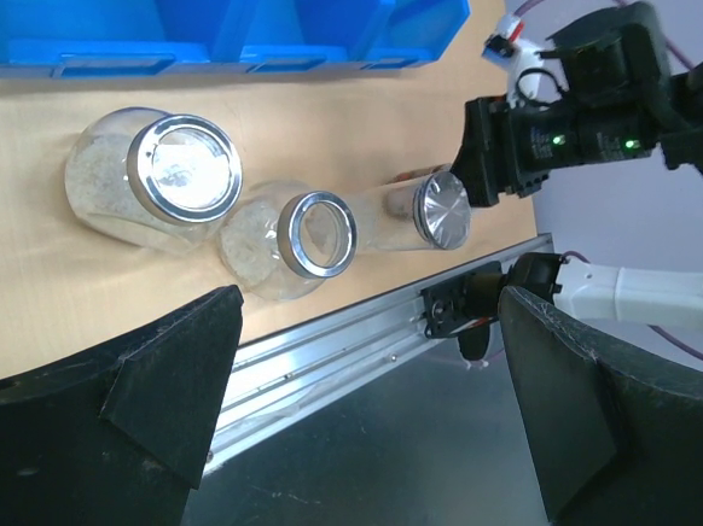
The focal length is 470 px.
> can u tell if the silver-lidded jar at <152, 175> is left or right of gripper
left
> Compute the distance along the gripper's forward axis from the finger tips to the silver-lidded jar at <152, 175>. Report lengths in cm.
12.2
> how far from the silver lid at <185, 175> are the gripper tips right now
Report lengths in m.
0.193
